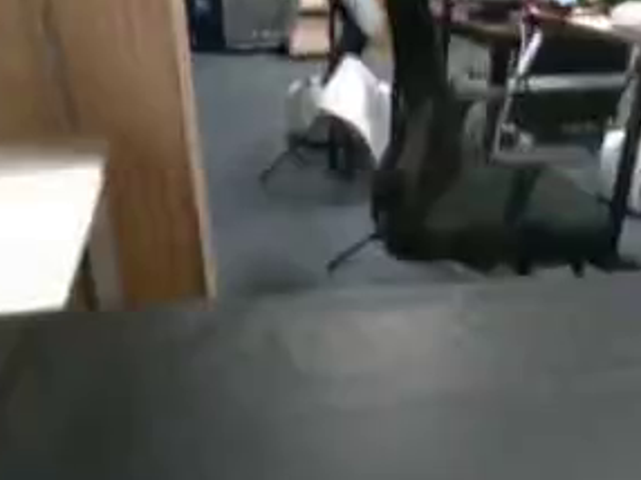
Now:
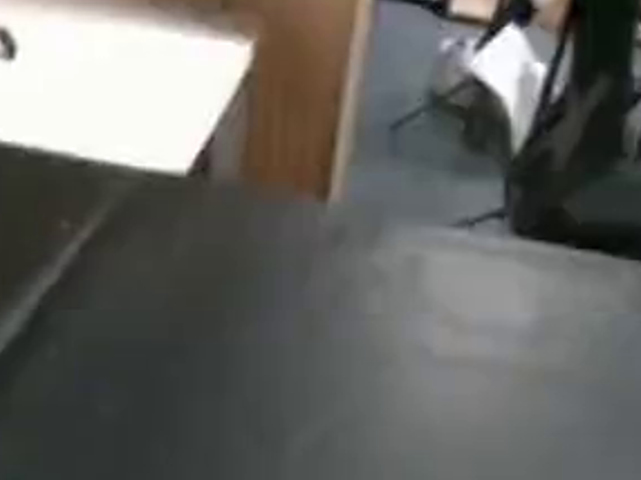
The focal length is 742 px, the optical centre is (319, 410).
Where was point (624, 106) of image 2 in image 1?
[455, 117]
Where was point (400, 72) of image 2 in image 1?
[257, 125]
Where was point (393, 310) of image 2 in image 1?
[261, 383]
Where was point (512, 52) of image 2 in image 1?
[355, 80]
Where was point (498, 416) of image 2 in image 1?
[359, 449]
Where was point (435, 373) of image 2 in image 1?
[303, 427]
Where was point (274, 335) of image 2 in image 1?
[166, 432]
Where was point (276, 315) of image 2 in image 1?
[164, 414]
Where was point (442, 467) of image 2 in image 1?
out of view
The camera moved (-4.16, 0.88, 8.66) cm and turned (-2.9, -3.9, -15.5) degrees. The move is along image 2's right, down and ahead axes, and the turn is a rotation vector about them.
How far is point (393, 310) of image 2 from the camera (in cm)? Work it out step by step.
Same point in image 1: (261, 383)
Lens distortion: small
Corrected for the turn = (261, 383) rotated by (2.9, 3.9, 15.5) degrees = (325, 338)
Parallax in x = 325 - 393 = -68 px
Pixels from centre = 325 - 319 = 6 px
Depth = (focal length * move right - pixels from centre * move ahead) / parallax = (742 * (-4.16) - 6 * 8.66) / (-68) = (-3086.72 - 51.96) / (-68) = -3138.68 / (-68) = 46.2 cm
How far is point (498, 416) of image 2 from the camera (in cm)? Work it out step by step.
Same point in image 1: (359, 449)
Lens distortion: small
Corrected for the turn = (359, 449) rotated by (2.9, 3.9, 15.5) degrees = (402, 428)
Parallax in x = 402 - 498 = -96 px
Pixels from centre = 402 - 319 = 83 px
Depth = (focal length * move right - pixels from centre * move ahead) / parallax = (742 * (-4.16) - 83 * 8.66) / (-96) = (-3086.72 - 718.78) / (-96) = -3805.5 / (-96) = 39.6 cm
